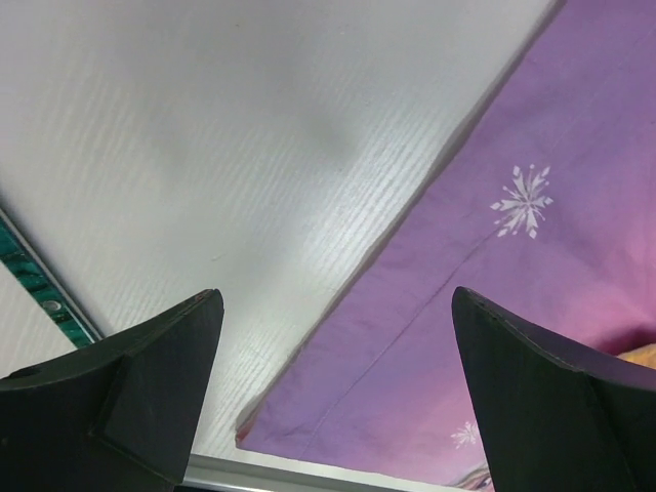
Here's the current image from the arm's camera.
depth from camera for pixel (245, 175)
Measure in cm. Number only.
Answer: 18.3
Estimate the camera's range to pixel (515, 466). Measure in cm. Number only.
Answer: 9.7
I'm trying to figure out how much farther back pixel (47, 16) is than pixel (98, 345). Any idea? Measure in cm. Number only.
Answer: 4.9
